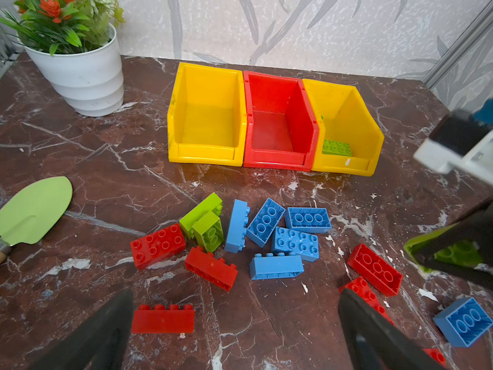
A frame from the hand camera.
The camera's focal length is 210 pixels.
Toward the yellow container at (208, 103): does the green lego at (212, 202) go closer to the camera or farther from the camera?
Farther
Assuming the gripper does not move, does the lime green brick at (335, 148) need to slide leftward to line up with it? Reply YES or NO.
YES
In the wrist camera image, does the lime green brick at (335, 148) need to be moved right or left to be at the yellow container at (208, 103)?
Left
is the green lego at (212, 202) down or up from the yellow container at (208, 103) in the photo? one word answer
Down
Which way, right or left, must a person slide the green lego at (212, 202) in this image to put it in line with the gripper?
Right
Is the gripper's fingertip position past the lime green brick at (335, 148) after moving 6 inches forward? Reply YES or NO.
NO
